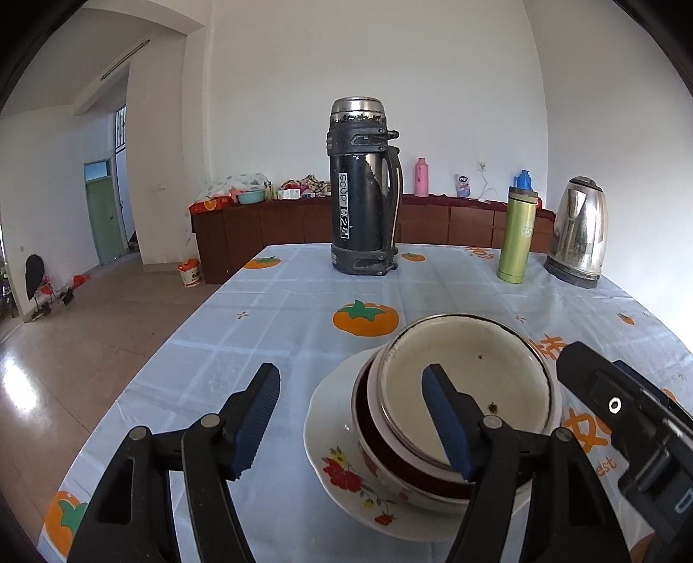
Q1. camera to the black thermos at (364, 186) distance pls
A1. 0.427 metres from the camera.

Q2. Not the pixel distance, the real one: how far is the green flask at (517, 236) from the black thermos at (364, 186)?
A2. About 0.302 metres.

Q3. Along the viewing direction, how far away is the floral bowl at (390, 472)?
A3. The depth is 0.100 metres.

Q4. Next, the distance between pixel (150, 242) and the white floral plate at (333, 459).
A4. approx 3.963 metres

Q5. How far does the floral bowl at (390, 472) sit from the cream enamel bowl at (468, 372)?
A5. roughly 0.093 metres

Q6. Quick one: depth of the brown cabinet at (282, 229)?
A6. About 2.217 metres.

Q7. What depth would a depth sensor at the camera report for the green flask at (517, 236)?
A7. I'd estimate 0.420 metres.

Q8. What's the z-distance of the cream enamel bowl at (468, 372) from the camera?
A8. The camera is 0.164 metres from the cream enamel bowl at (468, 372).

